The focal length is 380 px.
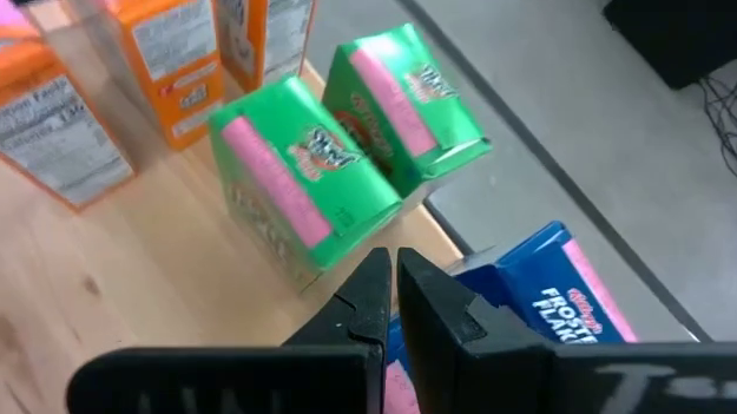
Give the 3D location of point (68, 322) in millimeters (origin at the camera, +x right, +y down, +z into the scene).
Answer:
(-260, 100, 328)

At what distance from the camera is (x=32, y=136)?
0.156m

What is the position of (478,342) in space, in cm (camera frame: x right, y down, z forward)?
(1.7, 2.1, 5.9)

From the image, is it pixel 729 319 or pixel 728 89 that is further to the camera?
pixel 728 89

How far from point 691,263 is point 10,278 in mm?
2231

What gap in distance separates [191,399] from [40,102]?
16.8cm

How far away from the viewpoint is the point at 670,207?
5.810 feet

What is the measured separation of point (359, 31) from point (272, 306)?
5.128 ft

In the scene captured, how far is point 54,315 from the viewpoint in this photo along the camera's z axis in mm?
327

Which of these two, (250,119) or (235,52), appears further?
(235,52)

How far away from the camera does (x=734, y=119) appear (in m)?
2.109

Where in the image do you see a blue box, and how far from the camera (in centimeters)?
(580, 302), 15.2 centimeters

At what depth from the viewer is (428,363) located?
7.5 centimetres

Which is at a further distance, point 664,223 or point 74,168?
point 664,223

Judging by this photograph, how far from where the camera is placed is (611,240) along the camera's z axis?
1.615 m

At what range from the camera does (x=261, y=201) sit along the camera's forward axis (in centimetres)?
15.1

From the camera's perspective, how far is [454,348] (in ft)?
0.196

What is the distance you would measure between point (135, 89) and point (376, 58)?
0.139m
